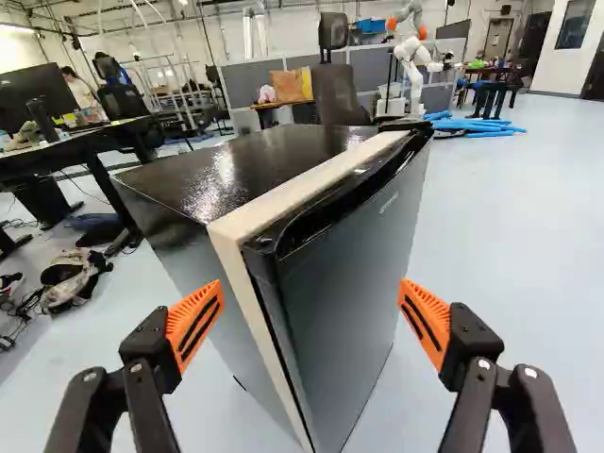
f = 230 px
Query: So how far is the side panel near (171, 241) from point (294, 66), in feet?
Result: Roughly 11.5 ft.
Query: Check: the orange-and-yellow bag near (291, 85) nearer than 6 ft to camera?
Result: No.
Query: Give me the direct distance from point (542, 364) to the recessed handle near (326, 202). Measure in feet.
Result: Roughly 3.5 ft.
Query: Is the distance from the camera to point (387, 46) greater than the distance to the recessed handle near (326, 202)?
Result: Yes.
